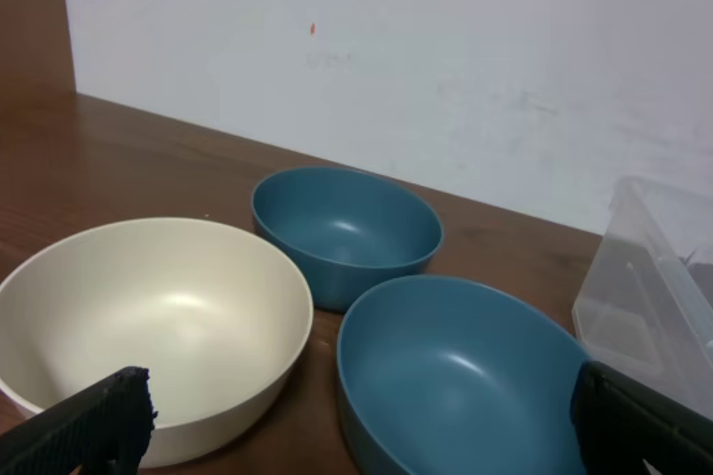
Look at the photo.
**Question:** Check whether the white bowl at x=170, y=296 sits less than 20 cm away from the jaw tips.
**Answer:** no

**Question:** Work out how far the gripper fingertips are from the dark blue bowl at x=352, y=225. Measure in centimeters. Round it. Leave out the unit.
**Answer:** 37

